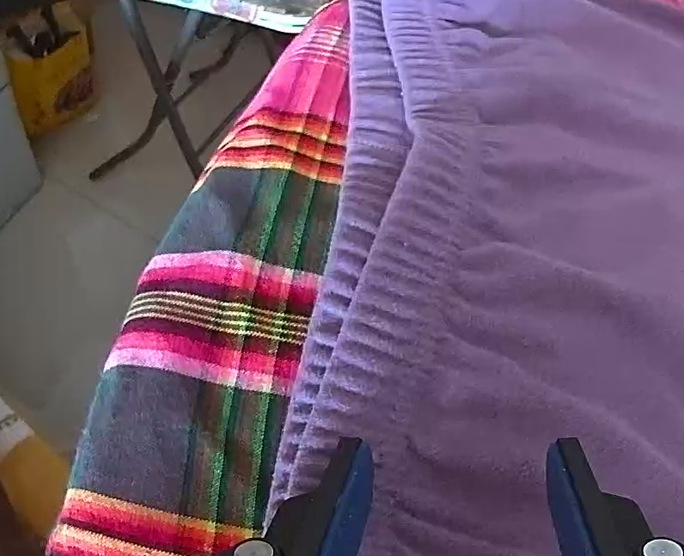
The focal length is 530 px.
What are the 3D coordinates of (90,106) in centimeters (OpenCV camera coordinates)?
(-61.6, -40.2, 111.9)

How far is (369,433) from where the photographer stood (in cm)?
12.8

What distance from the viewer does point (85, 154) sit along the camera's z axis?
3.460 ft

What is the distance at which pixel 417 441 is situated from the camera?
0.129 metres

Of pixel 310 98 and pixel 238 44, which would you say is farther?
pixel 238 44

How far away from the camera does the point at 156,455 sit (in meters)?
0.129

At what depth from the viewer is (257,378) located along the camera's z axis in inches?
5.62

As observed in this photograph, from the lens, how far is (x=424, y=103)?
0.192 m

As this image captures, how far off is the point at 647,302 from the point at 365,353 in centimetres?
10.0

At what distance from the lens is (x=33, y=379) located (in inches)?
31.90

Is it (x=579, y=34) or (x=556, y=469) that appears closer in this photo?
(x=556, y=469)

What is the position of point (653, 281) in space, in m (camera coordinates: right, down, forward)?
(0.110, 0.000, 0.166)

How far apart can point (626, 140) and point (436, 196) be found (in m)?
0.116

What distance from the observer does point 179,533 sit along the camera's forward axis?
4.69 inches

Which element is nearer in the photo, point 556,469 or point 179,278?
point 556,469

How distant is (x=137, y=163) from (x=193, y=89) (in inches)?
7.74

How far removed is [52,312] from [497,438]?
948 millimetres

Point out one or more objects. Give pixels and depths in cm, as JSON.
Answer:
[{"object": "purple sweater", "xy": [639, 238], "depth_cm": 17.6}]
